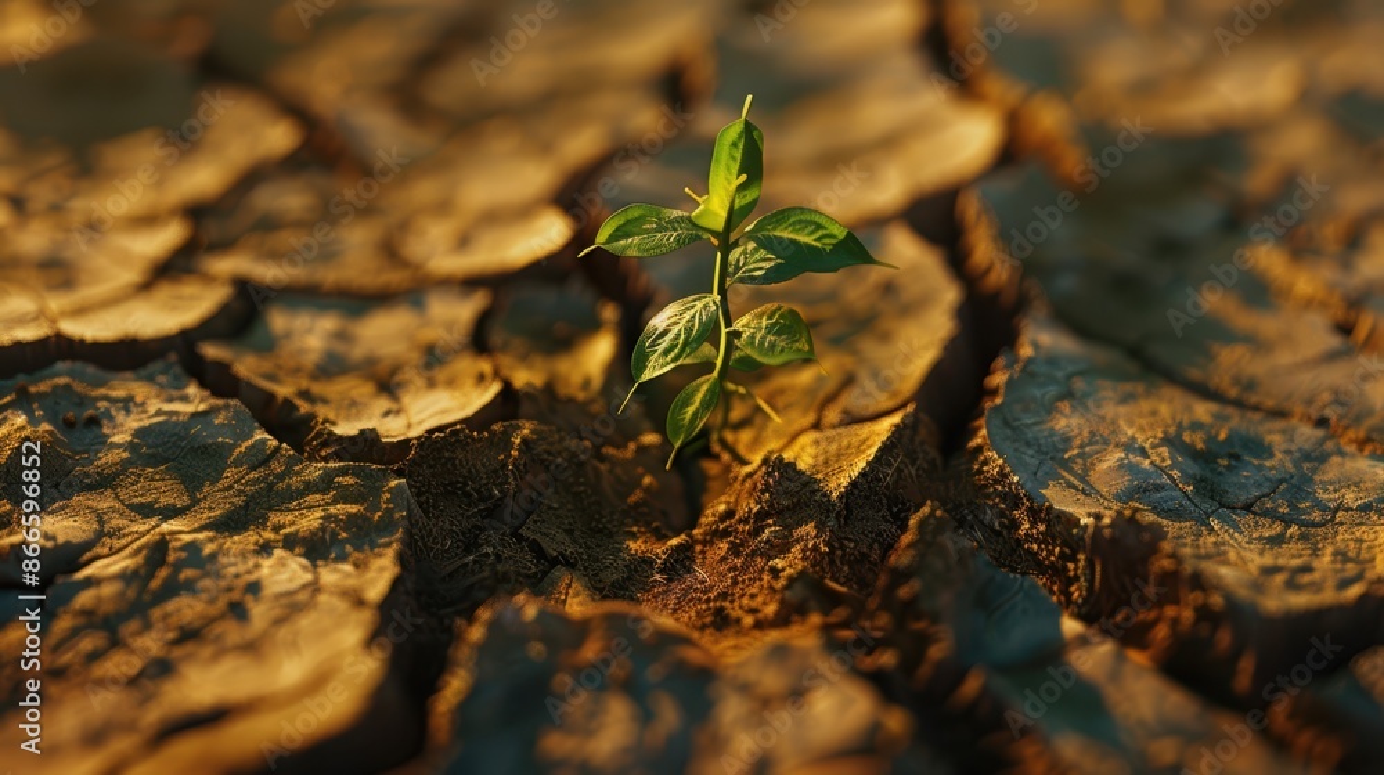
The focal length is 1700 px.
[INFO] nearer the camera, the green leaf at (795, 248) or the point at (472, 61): the green leaf at (795, 248)
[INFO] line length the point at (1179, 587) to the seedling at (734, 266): 10.3 cm
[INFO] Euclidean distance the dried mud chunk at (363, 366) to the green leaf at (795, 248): 11.0 cm
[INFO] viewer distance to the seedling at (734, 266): 33.4 cm
